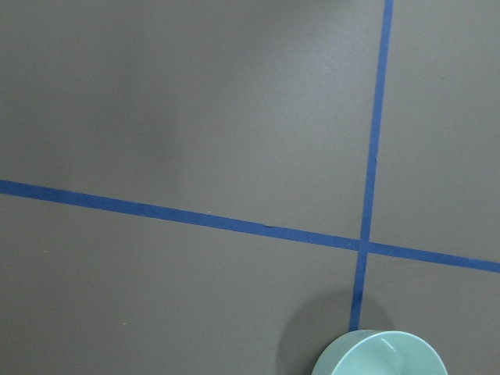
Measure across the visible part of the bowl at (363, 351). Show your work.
True span ≈ 8.9 cm
Opposite edges: (323, 352), (435, 352)
Span in pixels = 435 − 323 = 112 px
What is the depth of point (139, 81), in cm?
29.8
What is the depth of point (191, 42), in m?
0.312
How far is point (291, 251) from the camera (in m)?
0.318
